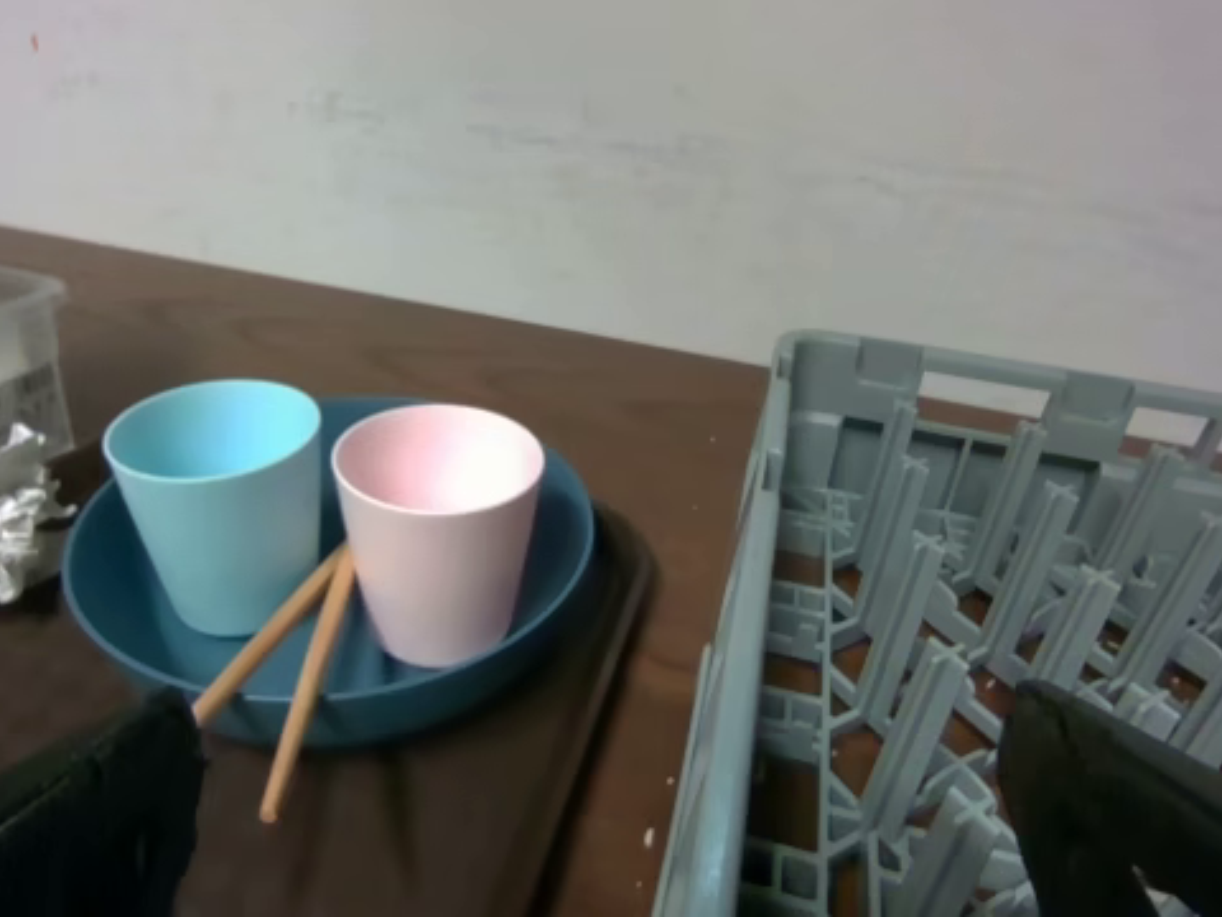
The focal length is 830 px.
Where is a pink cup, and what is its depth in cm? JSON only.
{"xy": [439, 462], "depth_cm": 32.7}
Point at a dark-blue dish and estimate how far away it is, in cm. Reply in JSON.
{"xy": [388, 699], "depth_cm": 26.6}
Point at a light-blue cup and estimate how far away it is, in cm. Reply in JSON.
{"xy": [212, 449], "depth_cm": 33.2}
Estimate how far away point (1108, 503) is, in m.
0.384
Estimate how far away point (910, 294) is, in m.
0.549
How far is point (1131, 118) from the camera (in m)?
0.466
